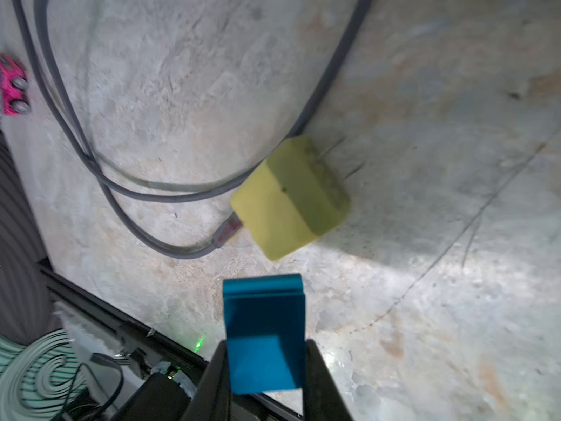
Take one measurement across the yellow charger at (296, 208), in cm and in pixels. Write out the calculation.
True span ≈ 3.9 cm
Opposite edges: (262, 161), (317, 238)
Apparent span = sqrt((317 - 262)^2 + (238 - 161)^2) = 95 px
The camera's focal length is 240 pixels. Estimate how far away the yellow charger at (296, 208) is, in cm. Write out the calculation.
Distance from the camera = focal length * true span / apparent span = 240 * 3.9 / 95 = 9.9 cm
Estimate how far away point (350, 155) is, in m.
0.111
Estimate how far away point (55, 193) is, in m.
0.276
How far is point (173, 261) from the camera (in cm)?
20.6
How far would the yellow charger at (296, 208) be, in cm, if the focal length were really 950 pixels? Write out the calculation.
Distance from the camera = focal length * true span / apparent span = 950 * 3.9 / 95 = 39.0 cm
